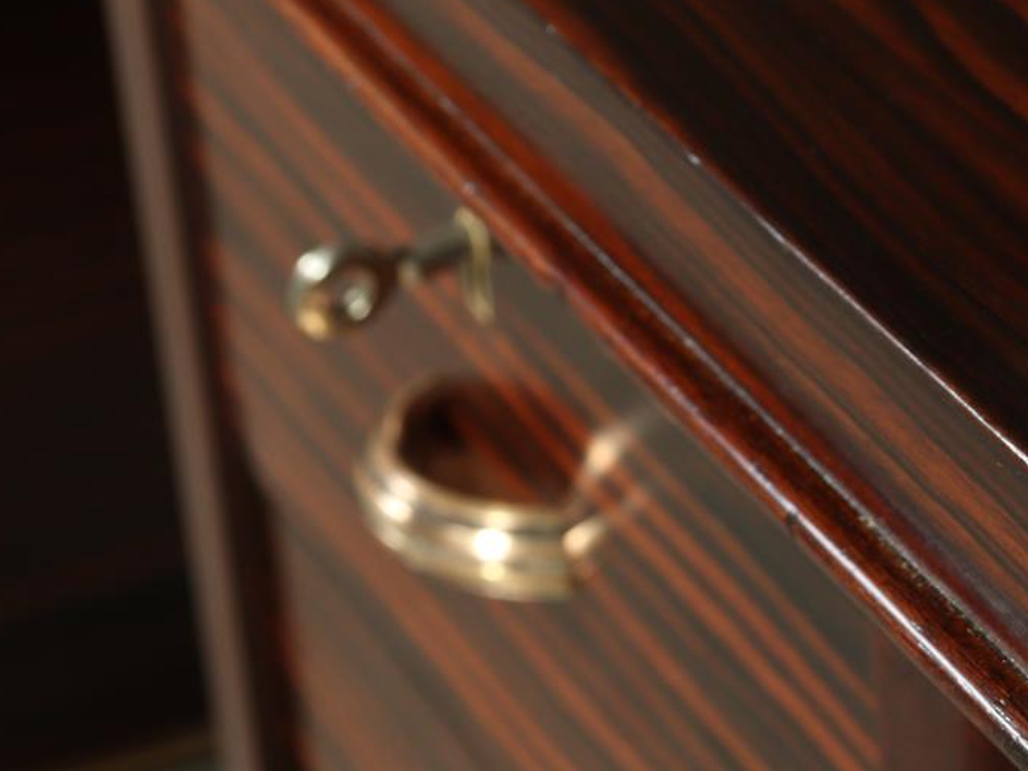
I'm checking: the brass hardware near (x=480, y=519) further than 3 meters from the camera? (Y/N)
N

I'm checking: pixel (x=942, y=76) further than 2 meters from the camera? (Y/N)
N

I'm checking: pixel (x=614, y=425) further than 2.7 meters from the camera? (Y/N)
N

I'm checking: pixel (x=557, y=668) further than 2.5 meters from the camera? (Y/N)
N

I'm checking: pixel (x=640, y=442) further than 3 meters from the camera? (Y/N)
N

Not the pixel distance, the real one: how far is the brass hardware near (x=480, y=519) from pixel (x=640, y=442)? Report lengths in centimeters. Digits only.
8.0

